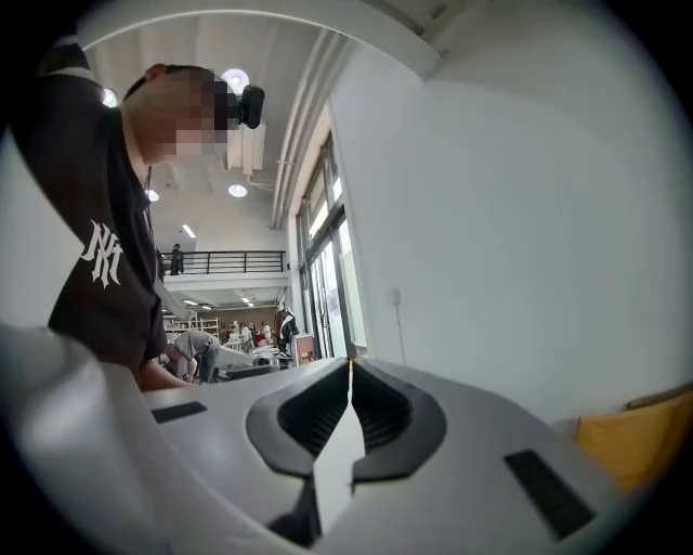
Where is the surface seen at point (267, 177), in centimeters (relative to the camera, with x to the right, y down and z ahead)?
(-247.1, -300.9, 425.5)

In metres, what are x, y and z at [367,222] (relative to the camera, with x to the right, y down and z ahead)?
(0.154, -0.434, 1.298)

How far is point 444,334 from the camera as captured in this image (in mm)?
732

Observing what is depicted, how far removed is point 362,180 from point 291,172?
355.2 cm

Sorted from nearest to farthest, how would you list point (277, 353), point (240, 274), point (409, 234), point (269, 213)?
point (409, 234) → point (277, 353) → point (240, 274) → point (269, 213)

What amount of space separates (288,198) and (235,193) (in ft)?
5.438

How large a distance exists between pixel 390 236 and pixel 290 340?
3718mm

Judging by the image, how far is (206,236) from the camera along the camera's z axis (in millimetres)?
4669

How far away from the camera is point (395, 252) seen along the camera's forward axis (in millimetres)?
1032

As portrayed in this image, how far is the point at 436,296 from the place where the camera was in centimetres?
77.8

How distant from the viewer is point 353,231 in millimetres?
1445

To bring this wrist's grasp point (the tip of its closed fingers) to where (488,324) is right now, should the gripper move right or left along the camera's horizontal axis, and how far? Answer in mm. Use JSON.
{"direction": "right", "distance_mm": 590}

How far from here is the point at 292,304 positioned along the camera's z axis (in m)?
4.455

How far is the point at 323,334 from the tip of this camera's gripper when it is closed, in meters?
3.358

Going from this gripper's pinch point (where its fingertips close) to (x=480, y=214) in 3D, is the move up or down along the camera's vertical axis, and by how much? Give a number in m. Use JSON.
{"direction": "up", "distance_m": 0.310}

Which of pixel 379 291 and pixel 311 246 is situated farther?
pixel 311 246

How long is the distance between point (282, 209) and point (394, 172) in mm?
4961

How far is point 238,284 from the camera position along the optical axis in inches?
186.67

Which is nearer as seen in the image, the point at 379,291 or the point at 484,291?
the point at 484,291

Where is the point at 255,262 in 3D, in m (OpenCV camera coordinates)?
(-3.302, -0.449, 5.278)

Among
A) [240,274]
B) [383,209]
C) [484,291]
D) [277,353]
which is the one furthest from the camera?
[240,274]

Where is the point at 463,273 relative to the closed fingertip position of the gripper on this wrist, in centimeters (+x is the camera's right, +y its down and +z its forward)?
(52.4, -6.2, 53.8)

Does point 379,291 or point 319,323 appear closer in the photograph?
point 379,291

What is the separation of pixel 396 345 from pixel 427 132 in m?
1.322

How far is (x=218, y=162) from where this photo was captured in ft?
11.945

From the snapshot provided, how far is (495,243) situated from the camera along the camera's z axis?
1.674ft

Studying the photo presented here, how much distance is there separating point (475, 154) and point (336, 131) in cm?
198.1
